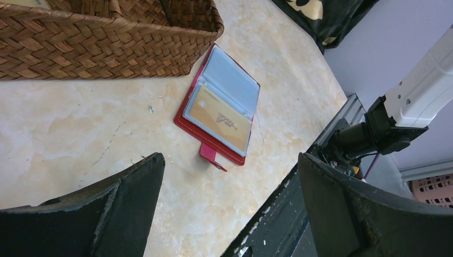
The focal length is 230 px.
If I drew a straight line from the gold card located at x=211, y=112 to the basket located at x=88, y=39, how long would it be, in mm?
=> Roughly 148 mm
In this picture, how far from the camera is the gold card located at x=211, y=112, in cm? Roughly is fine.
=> Roughly 28 cm
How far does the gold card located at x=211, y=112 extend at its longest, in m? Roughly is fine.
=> Roughly 0.09 m
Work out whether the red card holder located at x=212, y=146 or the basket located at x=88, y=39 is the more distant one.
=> The red card holder
